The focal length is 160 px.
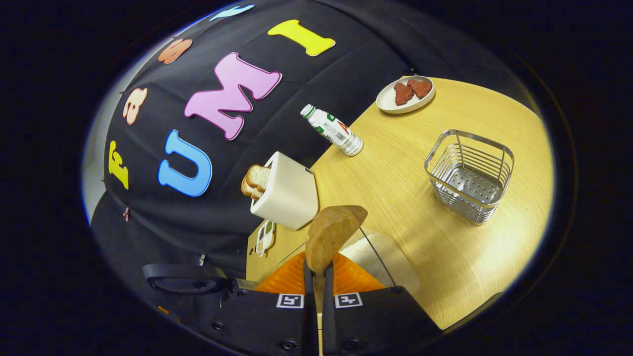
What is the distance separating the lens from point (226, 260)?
2.877ft

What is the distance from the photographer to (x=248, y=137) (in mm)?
583

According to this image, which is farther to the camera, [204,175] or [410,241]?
[204,175]

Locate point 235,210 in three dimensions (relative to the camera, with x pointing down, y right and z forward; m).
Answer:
(0.172, -0.422, 0.742)

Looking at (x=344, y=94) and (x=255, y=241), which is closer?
(x=344, y=94)

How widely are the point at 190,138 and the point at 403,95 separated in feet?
2.662

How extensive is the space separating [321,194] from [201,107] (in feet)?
2.034

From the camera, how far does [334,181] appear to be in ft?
1.480

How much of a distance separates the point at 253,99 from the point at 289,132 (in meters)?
0.217

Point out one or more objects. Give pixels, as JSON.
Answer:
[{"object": "wooden spoon", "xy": [329, 238]}, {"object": "wire chopstick holder", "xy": [470, 175]}]

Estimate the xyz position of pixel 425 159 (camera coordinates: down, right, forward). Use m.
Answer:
(-0.047, 0.200, 0.242)

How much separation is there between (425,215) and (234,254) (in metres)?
1.124

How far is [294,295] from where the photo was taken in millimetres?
64

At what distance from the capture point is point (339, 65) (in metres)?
0.479

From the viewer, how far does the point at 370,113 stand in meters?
0.478

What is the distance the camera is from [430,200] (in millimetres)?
199

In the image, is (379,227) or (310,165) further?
(310,165)

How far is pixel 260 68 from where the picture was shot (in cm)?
43.3
